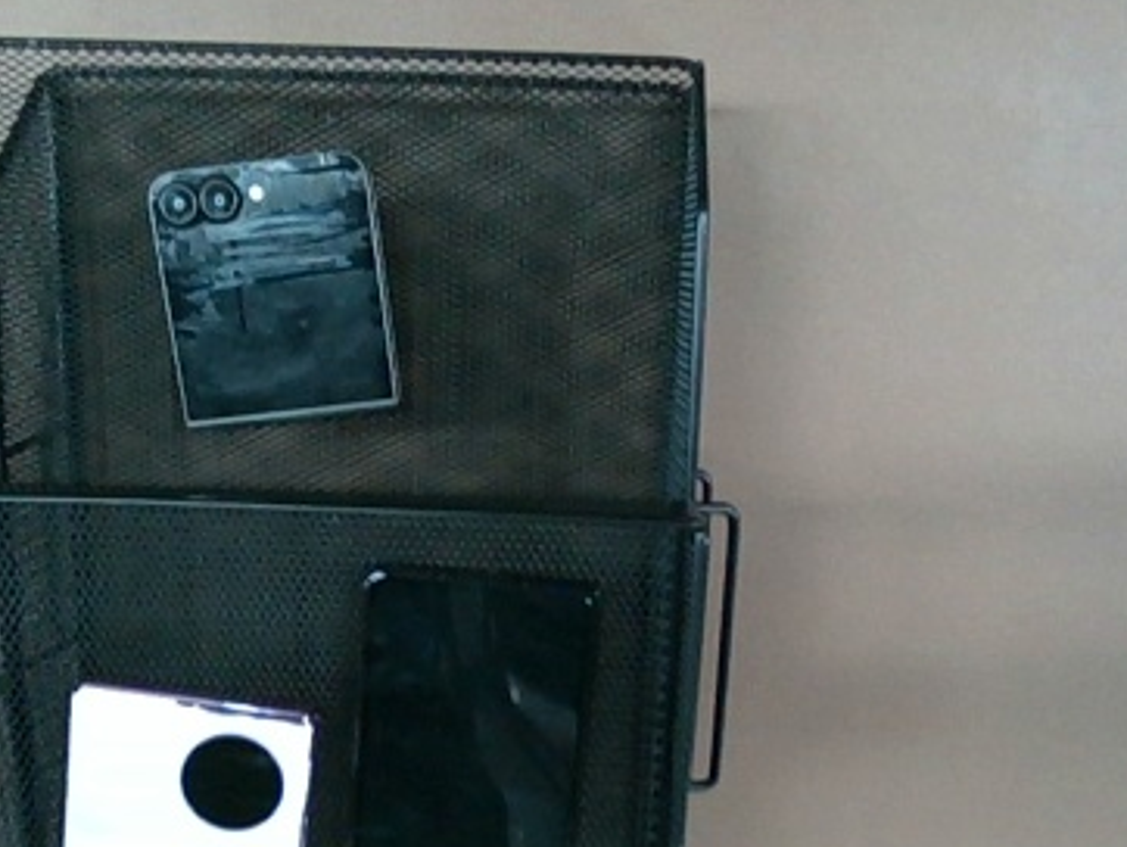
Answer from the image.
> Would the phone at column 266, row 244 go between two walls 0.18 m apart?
Yes.
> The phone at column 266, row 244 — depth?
0.390 m.
